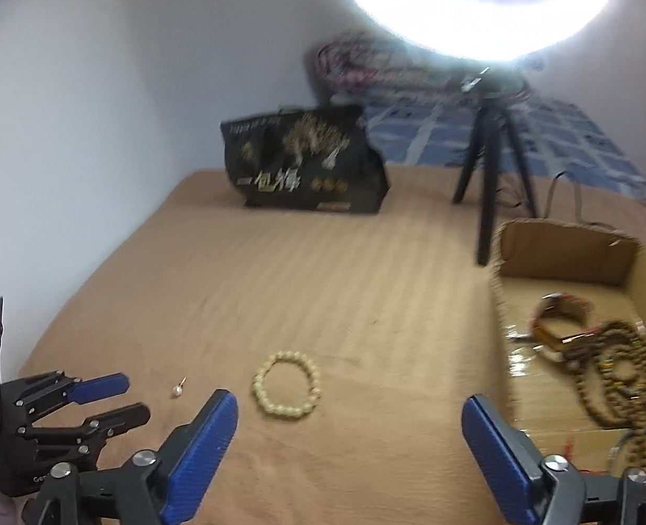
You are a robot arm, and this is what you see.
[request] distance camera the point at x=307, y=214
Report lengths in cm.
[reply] 45.3 centimeters or so.
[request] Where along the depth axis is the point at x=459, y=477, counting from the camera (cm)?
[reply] 15.7 centimeters.
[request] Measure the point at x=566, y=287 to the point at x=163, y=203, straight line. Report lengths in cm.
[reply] Close to 70.1 centimeters.
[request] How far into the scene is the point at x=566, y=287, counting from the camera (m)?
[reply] 0.248 meters.
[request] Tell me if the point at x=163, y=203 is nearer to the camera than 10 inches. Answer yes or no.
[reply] No
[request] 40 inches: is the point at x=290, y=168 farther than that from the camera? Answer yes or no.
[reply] No
